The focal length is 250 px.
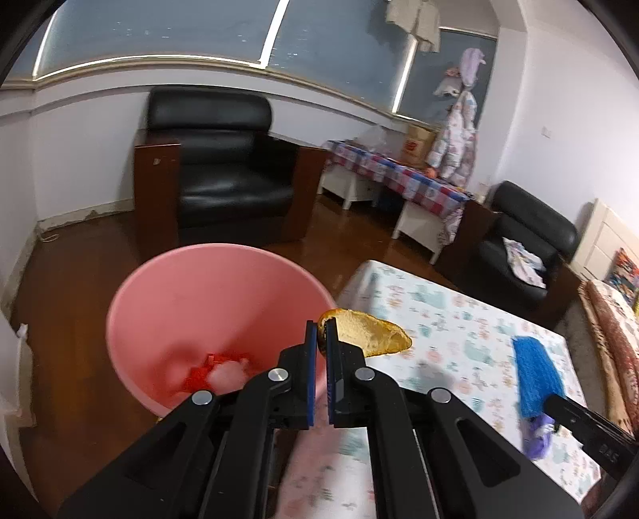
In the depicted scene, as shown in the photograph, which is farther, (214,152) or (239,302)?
(214,152)

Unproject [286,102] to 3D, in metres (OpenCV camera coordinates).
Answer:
(-0.256, -1.195, 1.536)

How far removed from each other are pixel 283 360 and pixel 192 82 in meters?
1.634

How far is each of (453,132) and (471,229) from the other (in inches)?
30.65

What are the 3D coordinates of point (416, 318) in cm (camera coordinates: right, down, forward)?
(13.5, 7.9, 32.4)

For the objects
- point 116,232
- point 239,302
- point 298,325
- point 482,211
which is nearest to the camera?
point 298,325

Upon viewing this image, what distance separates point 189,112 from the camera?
3.356 ft

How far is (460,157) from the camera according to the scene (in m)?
1.536

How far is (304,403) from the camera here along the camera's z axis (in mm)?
71

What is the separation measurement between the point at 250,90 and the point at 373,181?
1.320 m

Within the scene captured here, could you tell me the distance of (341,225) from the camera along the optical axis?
1.797m

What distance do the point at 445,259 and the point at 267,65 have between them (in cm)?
179.3

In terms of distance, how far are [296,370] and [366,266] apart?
33.0cm

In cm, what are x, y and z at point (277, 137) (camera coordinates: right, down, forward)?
(-23.7, -68.9, 121.1)

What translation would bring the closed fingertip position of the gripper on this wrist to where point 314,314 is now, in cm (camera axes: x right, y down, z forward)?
(-0.7, 2.2, 13.6)

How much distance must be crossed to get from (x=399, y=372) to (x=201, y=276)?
0.871 ft

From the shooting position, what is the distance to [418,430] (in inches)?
2.55

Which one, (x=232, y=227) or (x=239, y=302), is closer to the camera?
(x=239, y=302)

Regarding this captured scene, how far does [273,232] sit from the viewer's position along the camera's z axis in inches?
48.59

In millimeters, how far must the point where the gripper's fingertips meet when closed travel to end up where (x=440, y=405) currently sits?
80

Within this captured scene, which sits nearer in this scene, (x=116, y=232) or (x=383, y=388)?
(x=383, y=388)

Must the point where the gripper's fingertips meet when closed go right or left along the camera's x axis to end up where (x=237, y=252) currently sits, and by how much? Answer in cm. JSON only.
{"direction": "left", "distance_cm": 10.4}

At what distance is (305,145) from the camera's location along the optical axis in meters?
1.097

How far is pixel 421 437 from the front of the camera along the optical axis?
6.3 cm

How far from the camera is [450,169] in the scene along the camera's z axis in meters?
1.665

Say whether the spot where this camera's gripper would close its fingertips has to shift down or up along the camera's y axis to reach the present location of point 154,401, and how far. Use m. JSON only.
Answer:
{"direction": "down", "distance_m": 0.060}

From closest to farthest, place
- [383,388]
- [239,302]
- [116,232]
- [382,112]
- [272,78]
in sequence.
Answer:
[383,388] < [239,302] < [116,232] < [272,78] < [382,112]
